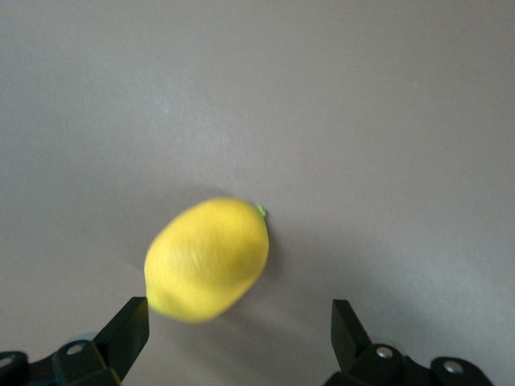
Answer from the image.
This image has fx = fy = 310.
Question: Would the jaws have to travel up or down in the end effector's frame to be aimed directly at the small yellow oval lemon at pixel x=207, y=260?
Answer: up

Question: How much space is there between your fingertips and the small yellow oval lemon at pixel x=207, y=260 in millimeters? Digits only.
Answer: 36

